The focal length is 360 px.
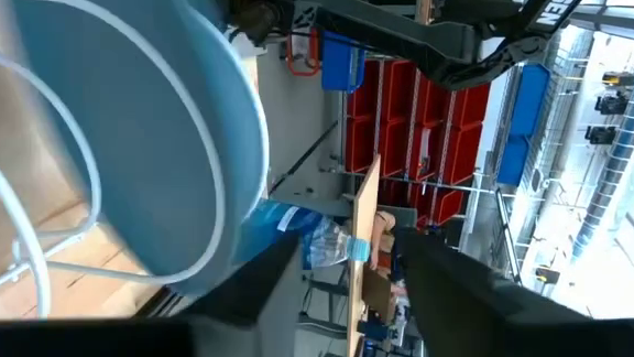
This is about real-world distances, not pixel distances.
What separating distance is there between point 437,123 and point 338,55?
148.1 centimetres

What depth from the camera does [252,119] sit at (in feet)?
0.737

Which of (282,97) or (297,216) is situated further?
(282,97)

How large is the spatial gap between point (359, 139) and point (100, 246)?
3.419 meters

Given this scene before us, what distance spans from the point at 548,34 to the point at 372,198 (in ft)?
7.328

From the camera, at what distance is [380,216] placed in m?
2.824

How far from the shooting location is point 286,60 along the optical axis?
2692 millimetres

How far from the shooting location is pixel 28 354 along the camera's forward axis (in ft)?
0.112

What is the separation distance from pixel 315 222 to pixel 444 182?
345.3 centimetres

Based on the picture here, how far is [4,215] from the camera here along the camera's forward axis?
1.001ft

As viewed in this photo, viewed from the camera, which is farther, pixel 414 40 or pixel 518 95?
pixel 518 95

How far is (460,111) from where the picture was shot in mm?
3392

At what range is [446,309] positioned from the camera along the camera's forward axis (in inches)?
2.78

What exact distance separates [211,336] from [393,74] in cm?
351.8

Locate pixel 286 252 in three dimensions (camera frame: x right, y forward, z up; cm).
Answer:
(-0.7, 8.4, -1.8)

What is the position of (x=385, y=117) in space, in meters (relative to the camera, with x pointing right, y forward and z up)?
(0.673, 3.487, 0.600)

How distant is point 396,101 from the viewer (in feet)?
11.409

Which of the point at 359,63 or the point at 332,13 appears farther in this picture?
the point at 359,63

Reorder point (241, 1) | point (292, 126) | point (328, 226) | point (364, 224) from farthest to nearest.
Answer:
point (292, 126) > point (364, 224) > point (328, 226) > point (241, 1)

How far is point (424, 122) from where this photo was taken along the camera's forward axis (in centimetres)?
346.0

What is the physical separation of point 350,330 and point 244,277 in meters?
2.699

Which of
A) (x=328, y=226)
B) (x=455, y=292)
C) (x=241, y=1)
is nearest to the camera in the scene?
(x=455, y=292)

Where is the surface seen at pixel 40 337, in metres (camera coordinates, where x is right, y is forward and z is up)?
(-0.027, 0.034, -0.015)
